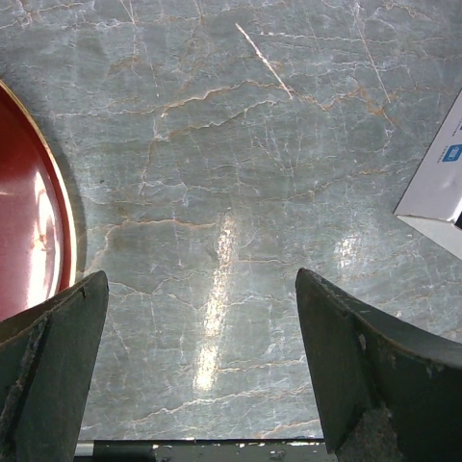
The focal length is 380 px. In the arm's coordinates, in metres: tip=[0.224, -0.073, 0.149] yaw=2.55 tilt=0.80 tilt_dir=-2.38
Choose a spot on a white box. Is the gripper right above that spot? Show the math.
White box: pixel (445, 204)
Spot straight below the gripper: (162, 238)
Offset right in the image ≈ 0.207 m
Offset up in the image ≈ 0.026 m
Image right, in the arm's axes = (cos(yaw), sin(yaw)) = (cos(2.55), sin(2.55)) = (-0.830, 0.558)
Image up, in the arm's axes = (-sin(yaw), cos(yaw)) = (-0.558, -0.830)
Move = offset right × image right + offset up × image up = 0.207 × (-0.830, 0.558) + 0.026 × (-0.558, -0.830) = (-0.186, 0.094) m
Goal = tip + move = (0.224, -0.073) + (-0.186, 0.094) = (0.038, 0.021) m
Length of the move = √((-0.186)² + 0.094²) = 0.208 m
Lined up (within 0.02 m)? 0.208 ≥ 0.02, so no
